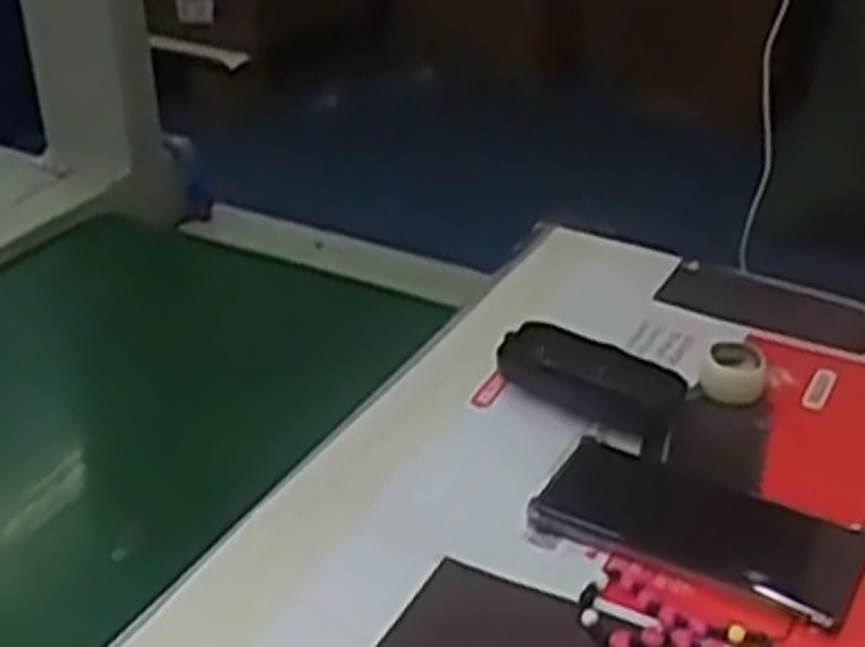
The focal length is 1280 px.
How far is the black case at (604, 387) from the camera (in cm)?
74.4
